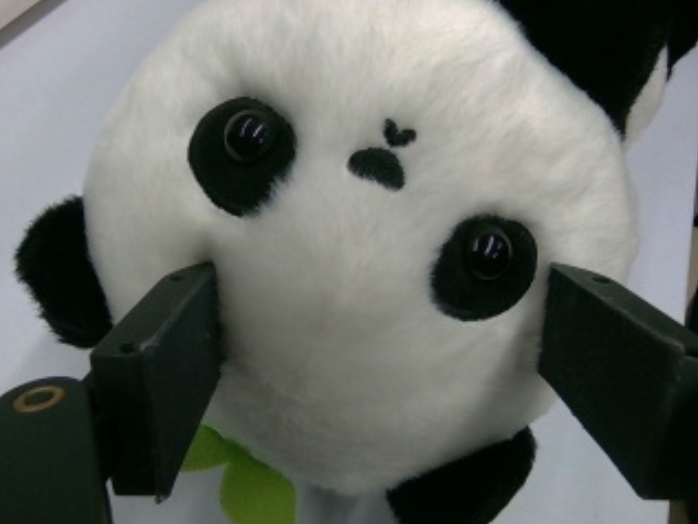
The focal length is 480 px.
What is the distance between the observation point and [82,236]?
11.0 cm

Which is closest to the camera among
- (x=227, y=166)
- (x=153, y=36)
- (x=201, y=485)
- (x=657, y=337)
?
(x=657, y=337)

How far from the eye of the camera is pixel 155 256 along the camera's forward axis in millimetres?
97

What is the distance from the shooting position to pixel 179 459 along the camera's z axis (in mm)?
74

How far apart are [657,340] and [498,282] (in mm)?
30

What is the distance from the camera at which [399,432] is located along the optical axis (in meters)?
0.098

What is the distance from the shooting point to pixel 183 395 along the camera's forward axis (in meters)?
0.077

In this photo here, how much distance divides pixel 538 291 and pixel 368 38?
0.057 m

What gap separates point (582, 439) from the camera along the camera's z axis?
0.560ft

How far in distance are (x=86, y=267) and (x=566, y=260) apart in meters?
0.107

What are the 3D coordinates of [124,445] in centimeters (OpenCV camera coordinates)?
(-3.1, 2.5, 6.5)

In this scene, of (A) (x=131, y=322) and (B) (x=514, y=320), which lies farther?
(B) (x=514, y=320)

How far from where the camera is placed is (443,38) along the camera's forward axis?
82 millimetres

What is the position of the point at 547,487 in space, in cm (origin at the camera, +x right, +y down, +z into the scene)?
(6.7, 7.7, 16.3)

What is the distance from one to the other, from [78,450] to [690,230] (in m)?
0.246

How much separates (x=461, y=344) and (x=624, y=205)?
43 mm

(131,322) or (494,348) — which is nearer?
(131,322)

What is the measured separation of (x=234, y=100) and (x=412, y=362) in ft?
0.198

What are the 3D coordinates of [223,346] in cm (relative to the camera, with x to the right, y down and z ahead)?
(-2.7, 1.8, 10.1)

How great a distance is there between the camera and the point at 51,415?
0.190 feet

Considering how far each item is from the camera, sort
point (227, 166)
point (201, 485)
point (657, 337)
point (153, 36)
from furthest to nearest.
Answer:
1. point (153, 36)
2. point (201, 485)
3. point (227, 166)
4. point (657, 337)

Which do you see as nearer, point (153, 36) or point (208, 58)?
point (208, 58)

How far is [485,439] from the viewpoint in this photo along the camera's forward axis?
103mm
